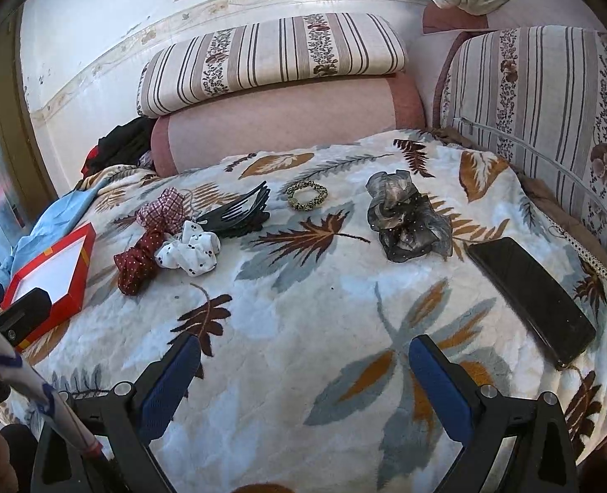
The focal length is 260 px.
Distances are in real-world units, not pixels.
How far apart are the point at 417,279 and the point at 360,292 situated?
0.053m

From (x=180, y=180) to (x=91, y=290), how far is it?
1.135ft

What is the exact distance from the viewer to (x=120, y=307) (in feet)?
0.769

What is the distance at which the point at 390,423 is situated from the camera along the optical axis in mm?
120

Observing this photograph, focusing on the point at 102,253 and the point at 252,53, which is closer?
the point at 102,253

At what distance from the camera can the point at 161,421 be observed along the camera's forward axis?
6.1 cm

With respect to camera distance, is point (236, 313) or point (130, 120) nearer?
point (236, 313)

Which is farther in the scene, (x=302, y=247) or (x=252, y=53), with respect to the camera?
(x=252, y=53)

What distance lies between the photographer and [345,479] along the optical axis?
0.320 feet

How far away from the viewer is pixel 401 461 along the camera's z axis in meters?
0.100

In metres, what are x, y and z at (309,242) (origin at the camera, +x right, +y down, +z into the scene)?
(0.006, -0.004, 0.283)

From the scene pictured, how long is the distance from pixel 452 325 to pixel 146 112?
81.1cm

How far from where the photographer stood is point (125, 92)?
2.337 ft

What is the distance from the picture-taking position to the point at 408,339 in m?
0.164

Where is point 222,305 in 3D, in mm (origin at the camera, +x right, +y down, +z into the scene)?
(-74, 53, 221)

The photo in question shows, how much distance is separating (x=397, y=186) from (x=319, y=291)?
0.121 m

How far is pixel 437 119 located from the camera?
569mm

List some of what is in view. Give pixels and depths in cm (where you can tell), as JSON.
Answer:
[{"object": "leopard hair tie", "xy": [307, 196]}, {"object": "grey sheer scrunchie", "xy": [406, 219], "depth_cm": 22.8}, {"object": "black phone", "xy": [530, 299]}]
